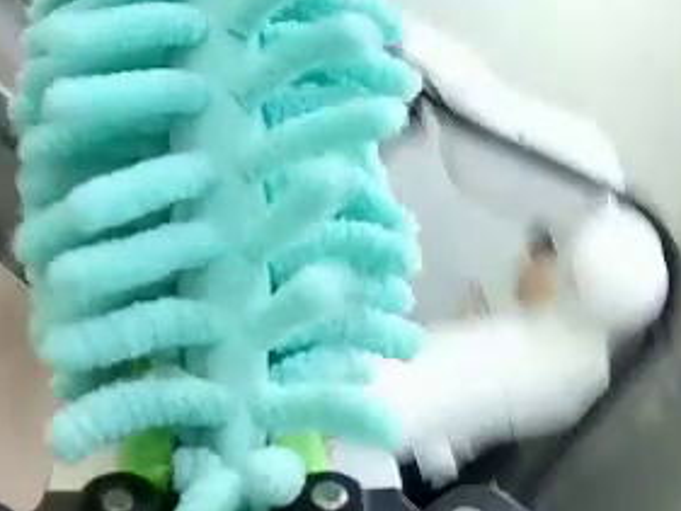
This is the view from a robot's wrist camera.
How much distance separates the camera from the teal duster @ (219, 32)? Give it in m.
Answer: 0.116 metres.
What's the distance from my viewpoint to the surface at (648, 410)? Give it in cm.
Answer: The depth is 336.8 centimetres.
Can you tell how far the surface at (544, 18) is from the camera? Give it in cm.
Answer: It's about 352.1 centimetres away.
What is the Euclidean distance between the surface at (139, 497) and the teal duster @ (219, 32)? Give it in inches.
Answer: roughly 2.5 inches
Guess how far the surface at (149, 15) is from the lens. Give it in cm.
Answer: The camera is 11.2 centimetres from the surface at (149, 15).
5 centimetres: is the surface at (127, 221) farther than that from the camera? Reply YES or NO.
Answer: YES.
